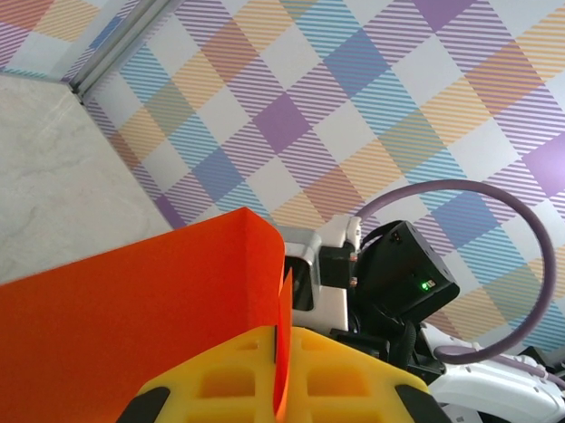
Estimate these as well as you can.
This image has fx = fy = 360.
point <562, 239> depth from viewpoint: 0.640 metres
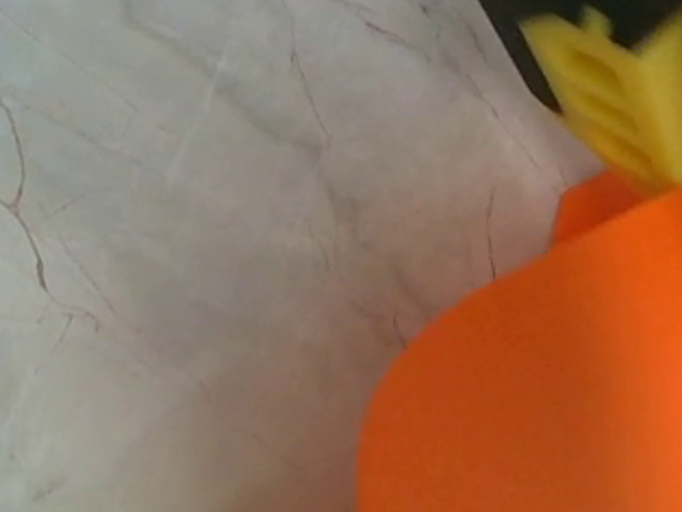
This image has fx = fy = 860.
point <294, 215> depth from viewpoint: 0.134 metres
